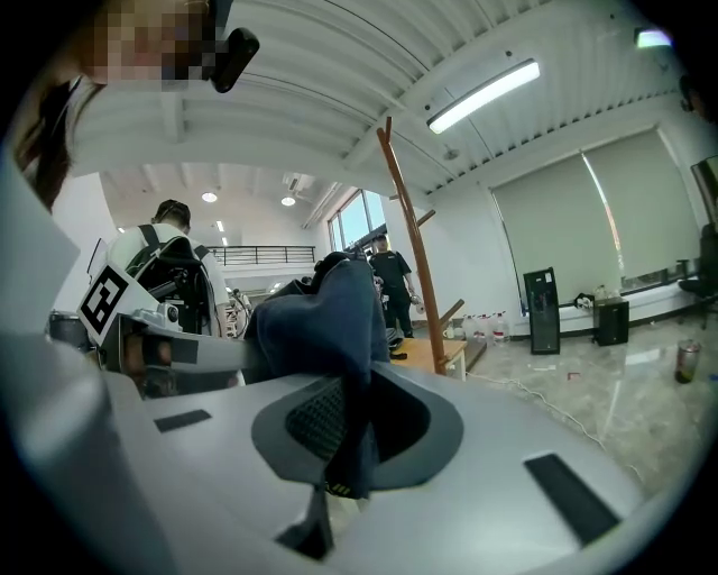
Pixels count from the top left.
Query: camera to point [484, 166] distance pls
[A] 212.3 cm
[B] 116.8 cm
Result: [A]
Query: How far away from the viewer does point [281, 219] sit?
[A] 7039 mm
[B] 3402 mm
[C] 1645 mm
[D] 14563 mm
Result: [A]
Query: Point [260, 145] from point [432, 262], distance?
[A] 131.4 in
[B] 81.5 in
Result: [A]
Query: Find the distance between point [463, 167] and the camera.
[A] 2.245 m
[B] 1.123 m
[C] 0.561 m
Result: [A]
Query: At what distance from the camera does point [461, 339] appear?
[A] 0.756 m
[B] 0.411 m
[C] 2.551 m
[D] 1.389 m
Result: [C]
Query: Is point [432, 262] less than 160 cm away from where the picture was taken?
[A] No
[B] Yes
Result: [A]
